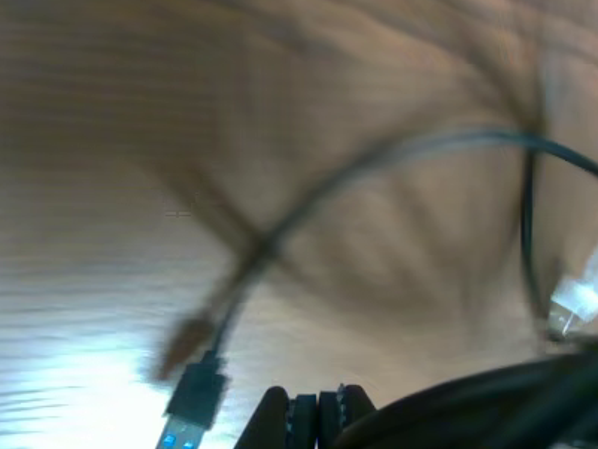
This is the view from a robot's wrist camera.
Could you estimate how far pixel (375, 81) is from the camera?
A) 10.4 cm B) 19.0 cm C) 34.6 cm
B
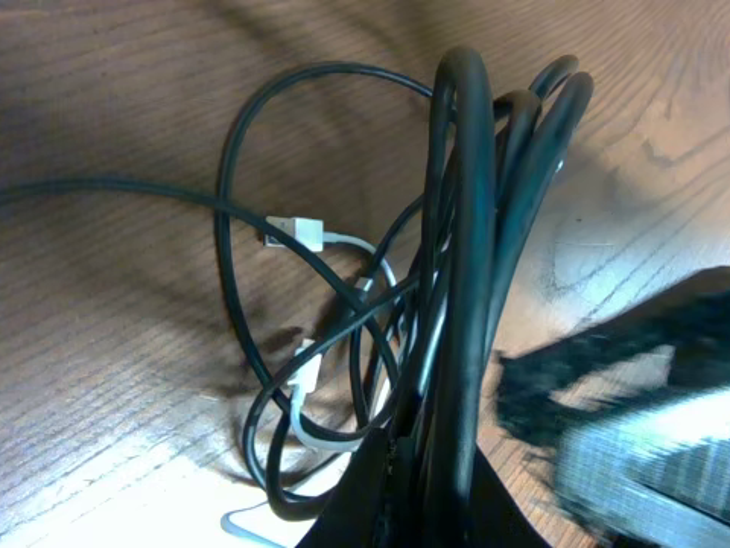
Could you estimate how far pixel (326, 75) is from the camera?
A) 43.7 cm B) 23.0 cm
B
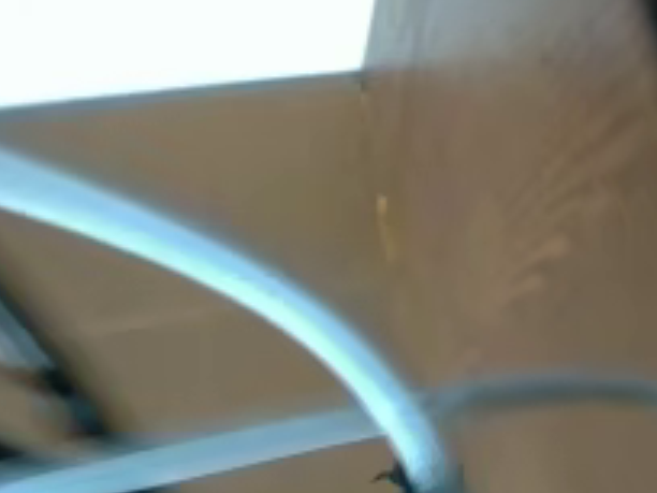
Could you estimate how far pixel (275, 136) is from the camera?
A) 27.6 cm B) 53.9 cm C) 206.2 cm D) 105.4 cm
D
